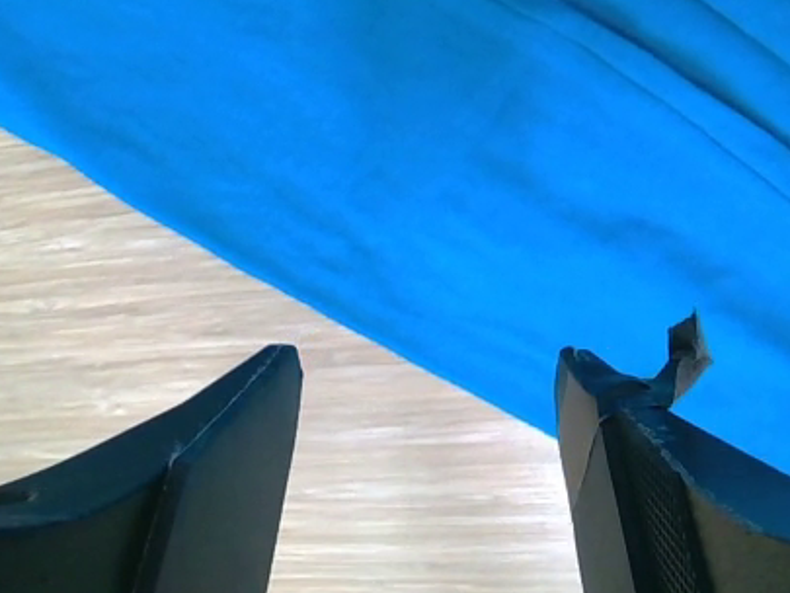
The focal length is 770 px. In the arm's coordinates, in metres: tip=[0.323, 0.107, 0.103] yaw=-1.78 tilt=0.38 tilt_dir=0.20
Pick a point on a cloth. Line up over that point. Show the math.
Cloth: pixel (515, 80)
Where the gripper would land: (475, 185)
Gap right in the picture ≈ 0.011 m
Gap up in the picture ≈ 0.032 m
Picture right, in the arm's axes = (cos(yaw), sin(yaw)) = (cos(-1.78), sin(-1.78)) = (-0.208, -0.978)
Picture up, in the arm's axes = (-sin(yaw), cos(yaw)) = (0.978, -0.208)
Move = gap right · picture right + gap up · picture up = 0.011 · (-0.208, -0.978) + 0.032 · (0.978, -0.208) = (0.029, -0.017) m
Goal = tip + move = (0.323, 0.107) + (0.029, -0.017) = (0.352, 0.090) m
Length of the move = √(0.029² + (-0.017)²) = 0.034 m
Lined up to begin with (within 0.02 m)? 0.034 ≥ 0.02, so no
